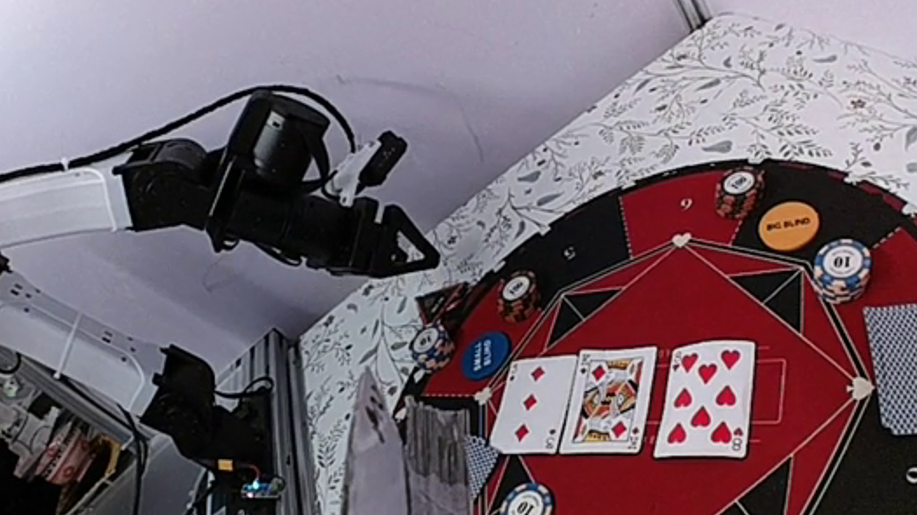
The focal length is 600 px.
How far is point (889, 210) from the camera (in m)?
0.34
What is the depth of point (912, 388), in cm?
26.7
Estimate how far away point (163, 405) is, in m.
0.54
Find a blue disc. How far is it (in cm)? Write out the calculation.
Location: (486, 353)
Edges: (465, 376), (506, 335)
Size in pixels = sqrt((506 - 465)^2 + (376 - 335)^2) = 58 px
Physical size: about 5.0 cm
Distance from the camera = focal length * physical size / size in pixels = 600 * 5.0 / 58 = 51.7 cm
